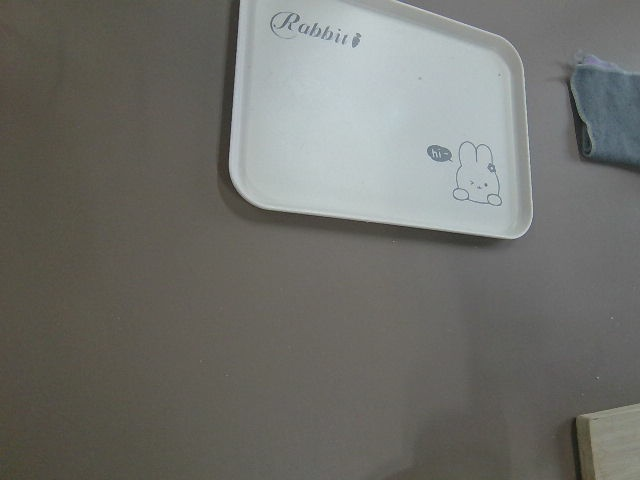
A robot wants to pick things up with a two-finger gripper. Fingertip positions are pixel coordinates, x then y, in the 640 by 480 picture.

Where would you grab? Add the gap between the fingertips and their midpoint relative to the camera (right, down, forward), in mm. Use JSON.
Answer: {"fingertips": [[366, 237], [374, 203]], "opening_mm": 32, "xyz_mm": [44, -19, 406]}

